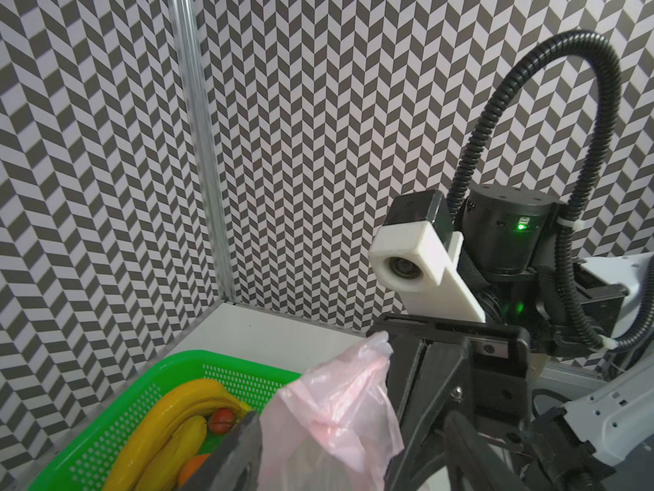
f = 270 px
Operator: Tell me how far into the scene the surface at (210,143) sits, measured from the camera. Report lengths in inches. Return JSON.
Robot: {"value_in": 25.8}
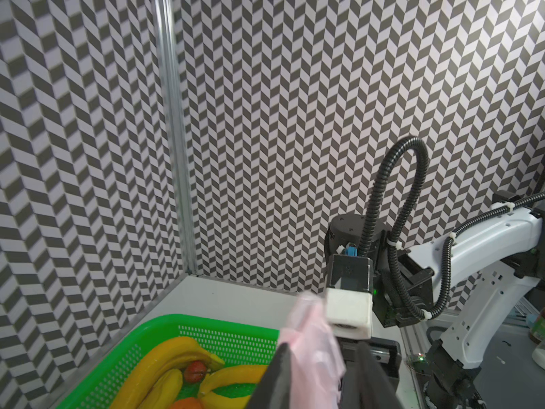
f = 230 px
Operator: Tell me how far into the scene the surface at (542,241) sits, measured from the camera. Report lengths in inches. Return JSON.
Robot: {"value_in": 9.7}
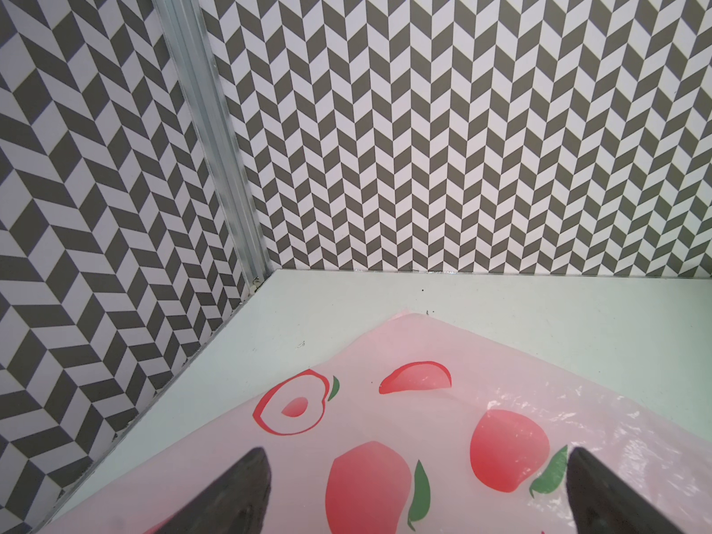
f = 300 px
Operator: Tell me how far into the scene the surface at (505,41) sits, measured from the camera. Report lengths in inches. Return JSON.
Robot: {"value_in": 13.8}
